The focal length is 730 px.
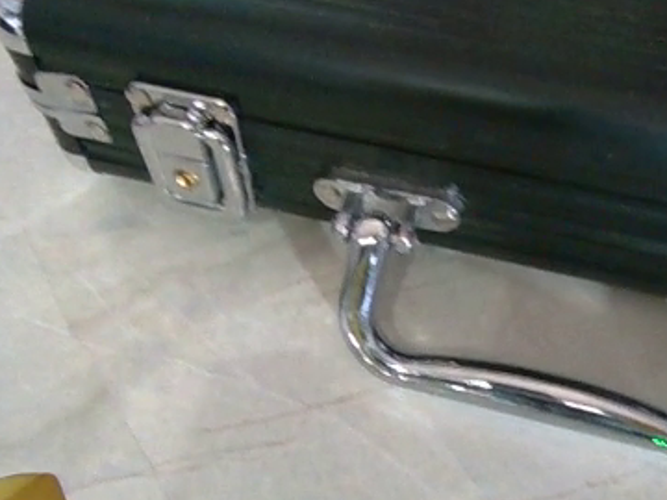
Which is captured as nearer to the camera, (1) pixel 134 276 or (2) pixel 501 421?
(2) pixel 501 421

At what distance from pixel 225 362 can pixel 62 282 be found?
5.3 cm

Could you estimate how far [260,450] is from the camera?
6.72 inches

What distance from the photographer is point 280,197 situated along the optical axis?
19.0 centimetres

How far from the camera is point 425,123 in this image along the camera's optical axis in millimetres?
155

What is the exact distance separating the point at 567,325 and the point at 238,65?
10.2 centimetres

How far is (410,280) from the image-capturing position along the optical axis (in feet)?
0.631

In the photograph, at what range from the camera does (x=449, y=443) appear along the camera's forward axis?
0.167 meters

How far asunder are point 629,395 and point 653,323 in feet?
0.072

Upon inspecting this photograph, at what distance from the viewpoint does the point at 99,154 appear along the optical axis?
0.673 feet

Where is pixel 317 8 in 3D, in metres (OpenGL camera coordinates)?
(-0.003, 0.053, -0.161)

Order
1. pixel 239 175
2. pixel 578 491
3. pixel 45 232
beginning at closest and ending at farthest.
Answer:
1. pixel 578 491
2. pixel 239 175
3. pixel 45 232

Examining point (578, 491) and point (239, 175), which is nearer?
point (578, 491)

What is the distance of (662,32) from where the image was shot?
5.89 inches

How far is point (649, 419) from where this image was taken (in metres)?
0.158

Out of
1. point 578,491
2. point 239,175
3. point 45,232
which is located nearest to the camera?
point 578,491

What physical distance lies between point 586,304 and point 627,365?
19mm

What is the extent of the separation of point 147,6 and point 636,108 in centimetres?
10.8

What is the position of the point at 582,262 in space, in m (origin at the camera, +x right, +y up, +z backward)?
(0.060, -0.003, -0.171)

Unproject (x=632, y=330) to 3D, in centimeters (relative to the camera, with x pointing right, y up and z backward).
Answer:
(7.6, -2.1, -17.9)

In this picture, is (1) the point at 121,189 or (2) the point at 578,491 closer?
(2) the point at 578,491

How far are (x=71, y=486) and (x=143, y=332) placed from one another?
40mm

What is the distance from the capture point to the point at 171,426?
0.579ft
